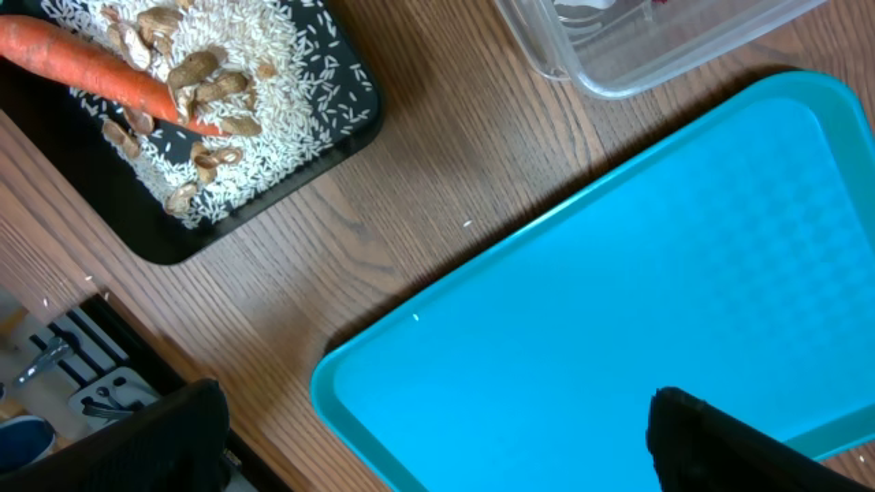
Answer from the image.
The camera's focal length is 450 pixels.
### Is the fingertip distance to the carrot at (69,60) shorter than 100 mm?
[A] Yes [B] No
B

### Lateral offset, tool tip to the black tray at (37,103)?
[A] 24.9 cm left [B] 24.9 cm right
A

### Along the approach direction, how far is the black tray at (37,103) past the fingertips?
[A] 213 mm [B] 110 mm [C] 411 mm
A

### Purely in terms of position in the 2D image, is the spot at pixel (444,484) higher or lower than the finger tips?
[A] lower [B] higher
A

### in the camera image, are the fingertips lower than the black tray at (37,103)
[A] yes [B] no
A

